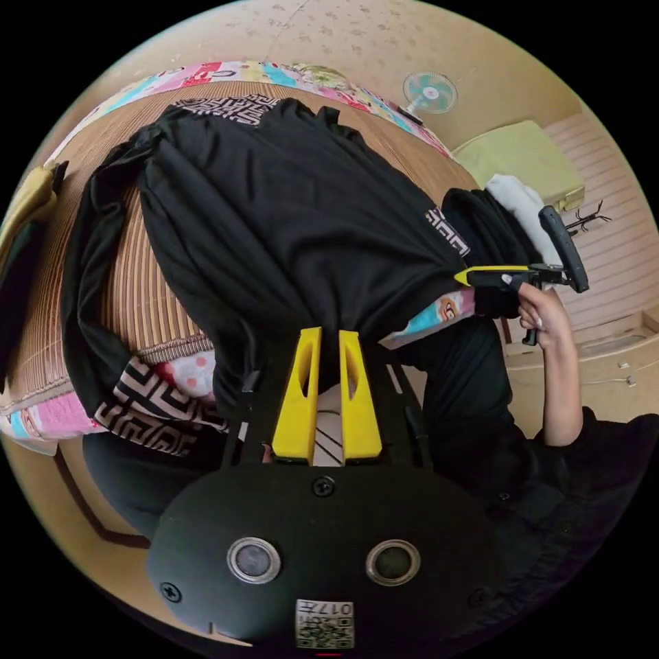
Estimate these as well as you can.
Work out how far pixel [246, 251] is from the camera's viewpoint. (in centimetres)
That's 19.5 cm.

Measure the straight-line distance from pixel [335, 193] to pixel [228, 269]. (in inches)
About 7.8 in apart.

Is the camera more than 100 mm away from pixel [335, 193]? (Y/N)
Y

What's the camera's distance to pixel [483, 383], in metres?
0.415 m from the camera.

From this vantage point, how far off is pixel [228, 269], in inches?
About 7.2 in.

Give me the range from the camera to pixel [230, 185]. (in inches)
Roughly 7.5 in from the viewpoint.

